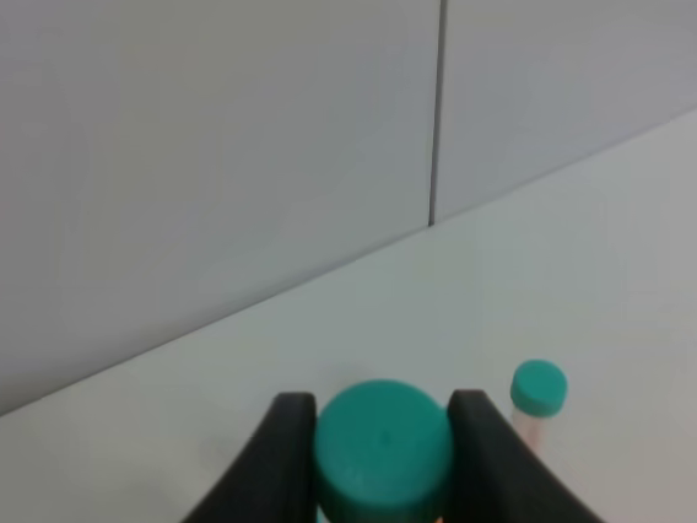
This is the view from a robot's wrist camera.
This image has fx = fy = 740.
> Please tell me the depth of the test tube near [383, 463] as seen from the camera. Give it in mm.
The distance between the camera and the test tube near [383, 463] comes out to 99 mm.
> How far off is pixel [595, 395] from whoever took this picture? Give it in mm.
From the viewpoint of this photo, pixel [595, 395] is 415 mm away.
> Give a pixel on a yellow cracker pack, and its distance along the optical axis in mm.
I don't see the yellow cracker pack anywhere in the frame.
